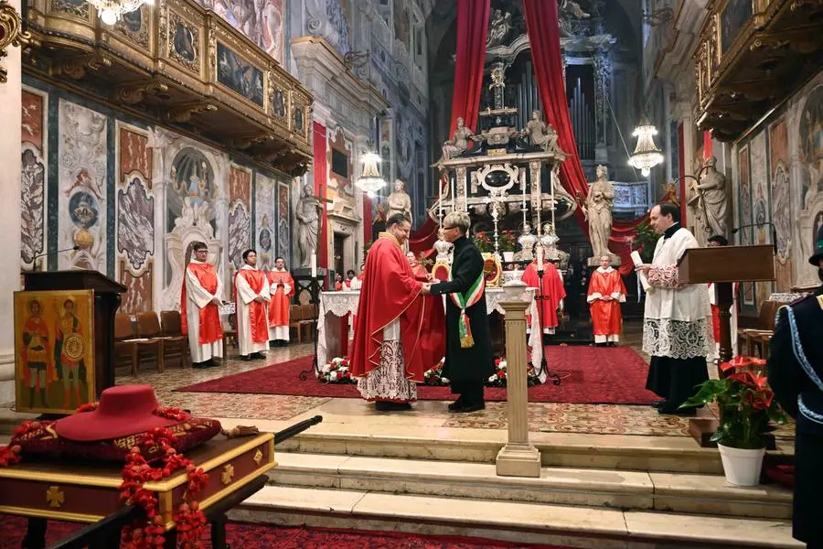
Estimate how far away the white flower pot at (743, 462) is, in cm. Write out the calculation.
Opposite edges: (717, 449), (764, 449)
Physical span ≈ 26.7 cm
Span in the image = 764 − 717 = 47 px
Focal length ≈ 590 px
Distance from the camera = focal length × physical span ÷ span in the image = 590 × 26.7 ÷ 47 = 335.2 cm
